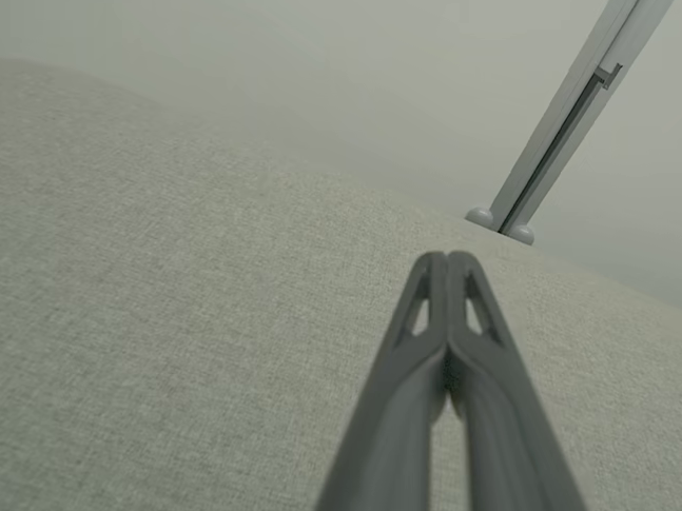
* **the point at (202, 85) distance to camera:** 760 millimetres
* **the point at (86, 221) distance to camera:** 299 millimetres
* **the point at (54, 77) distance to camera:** 445 millimetres
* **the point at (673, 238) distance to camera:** 698 millimetres
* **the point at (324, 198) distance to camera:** 394 millimetres
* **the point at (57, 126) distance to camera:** 370 millimetres
